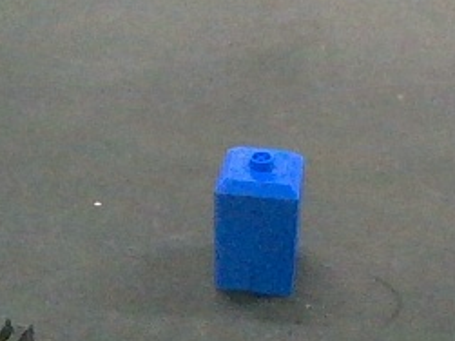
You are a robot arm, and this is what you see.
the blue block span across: 0.04 m
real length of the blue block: 0.08 m
